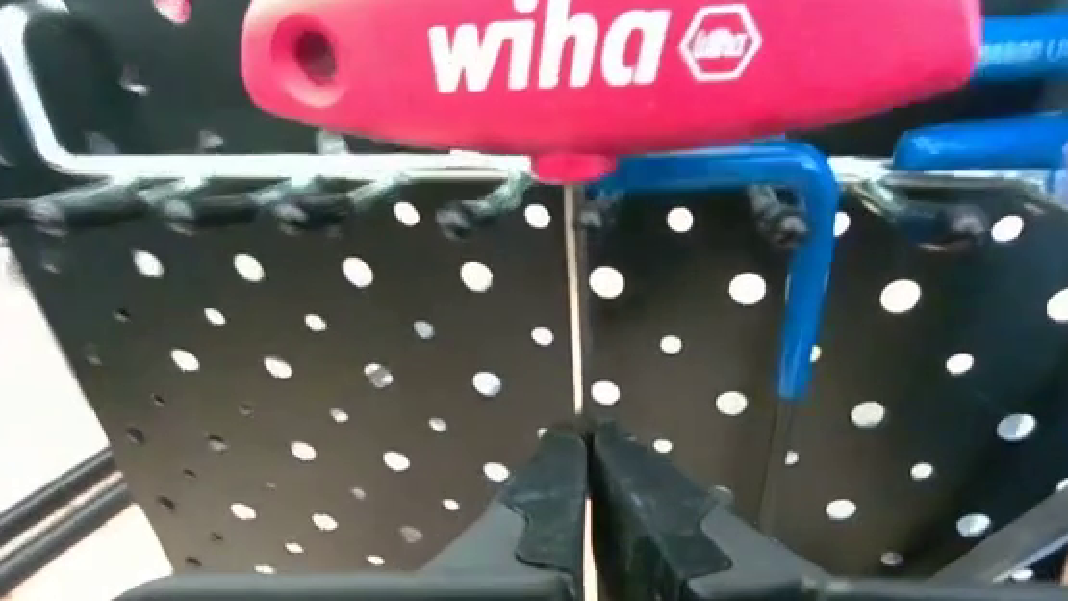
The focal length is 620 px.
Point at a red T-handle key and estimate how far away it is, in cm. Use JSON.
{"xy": [576, 74], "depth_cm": 6.7}
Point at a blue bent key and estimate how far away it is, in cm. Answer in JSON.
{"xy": [782, 164], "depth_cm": 8.1}
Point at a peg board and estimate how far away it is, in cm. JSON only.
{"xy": [149, 291], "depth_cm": 14.0}
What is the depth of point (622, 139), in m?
0.072
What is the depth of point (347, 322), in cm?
13.3
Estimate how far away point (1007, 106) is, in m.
0.084
